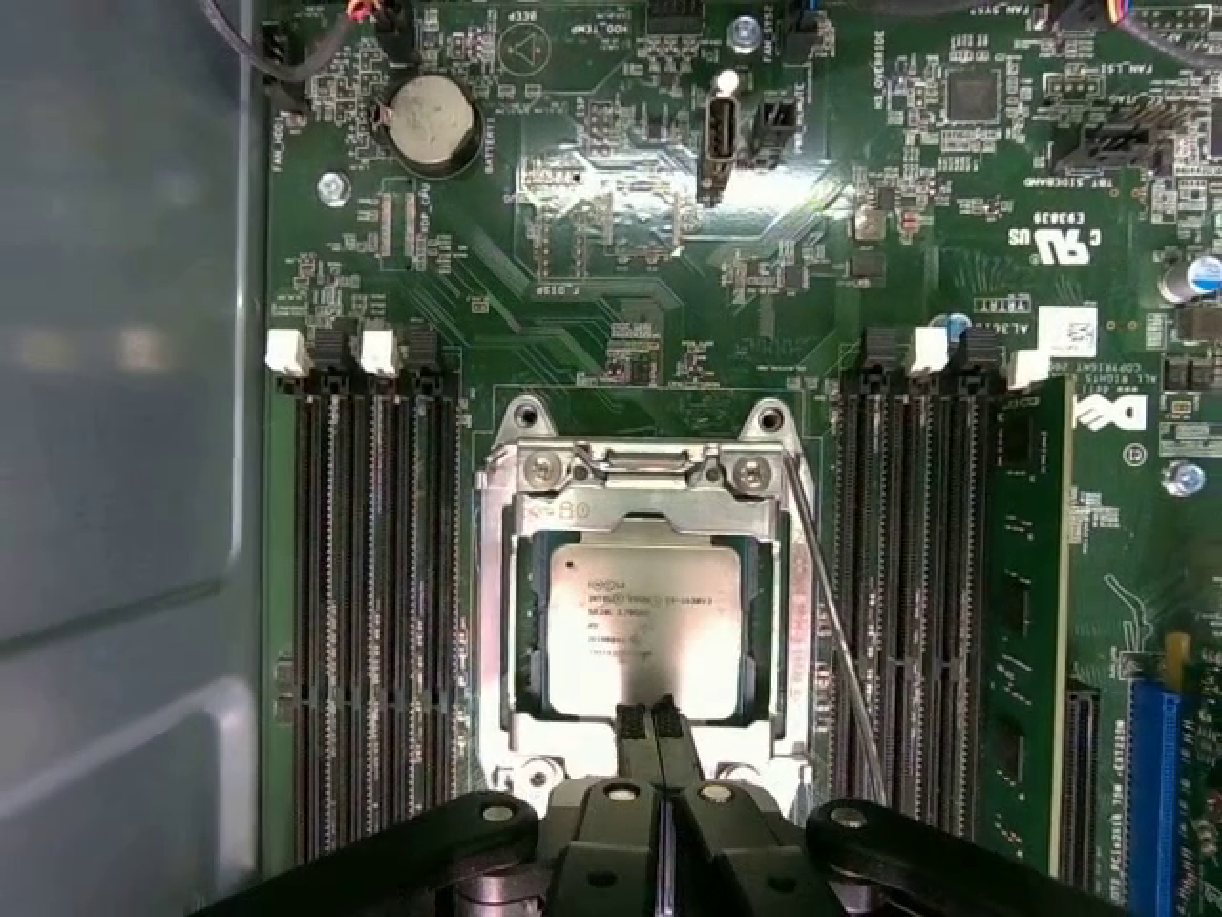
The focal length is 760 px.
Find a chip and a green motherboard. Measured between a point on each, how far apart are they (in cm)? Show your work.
Chip: pixel (974, 90), depth ≈ 16.9 cm
Green motherboard: pixel (608, 272), depth ≈ 17.3 cm
Gap in the image plane ≈ 9.2 cm
Depth gap = 17.3 - 16.9 = 0.4 cm
Straight-line distance = √(gap in the image plane² + depth gap²) = √(9.2² + 0.4²) = 9.2 cm
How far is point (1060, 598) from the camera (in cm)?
13.9
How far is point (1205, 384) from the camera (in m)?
0.17
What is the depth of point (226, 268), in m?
0.17
